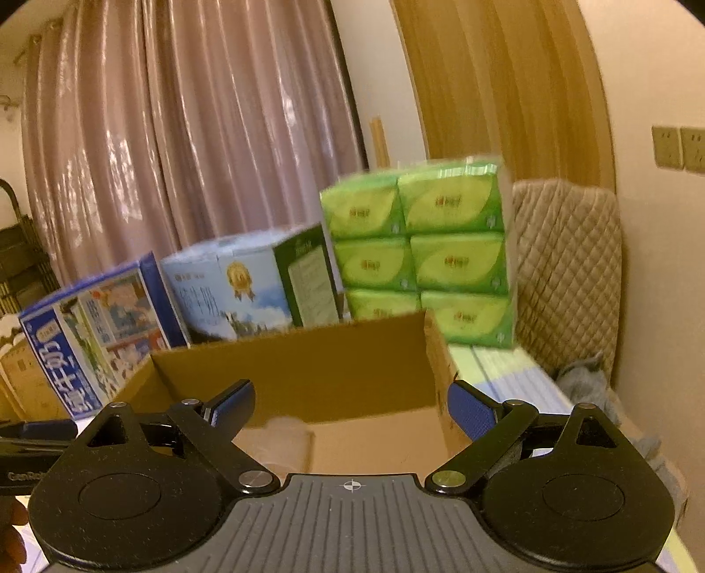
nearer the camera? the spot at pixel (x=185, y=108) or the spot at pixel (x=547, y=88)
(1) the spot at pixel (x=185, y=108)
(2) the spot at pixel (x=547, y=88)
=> (2)
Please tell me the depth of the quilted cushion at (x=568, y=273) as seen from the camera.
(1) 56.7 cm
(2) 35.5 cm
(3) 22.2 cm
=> (1)
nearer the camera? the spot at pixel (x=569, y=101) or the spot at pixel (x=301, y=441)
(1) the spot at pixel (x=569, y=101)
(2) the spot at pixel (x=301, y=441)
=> (2)
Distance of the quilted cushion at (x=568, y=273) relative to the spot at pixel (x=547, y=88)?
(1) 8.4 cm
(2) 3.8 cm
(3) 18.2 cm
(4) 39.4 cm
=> (4)
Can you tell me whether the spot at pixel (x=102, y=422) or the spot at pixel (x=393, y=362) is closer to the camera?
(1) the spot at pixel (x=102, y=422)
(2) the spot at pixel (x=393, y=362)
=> (1)
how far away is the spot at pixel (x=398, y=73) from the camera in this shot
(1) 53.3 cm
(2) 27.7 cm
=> (1)
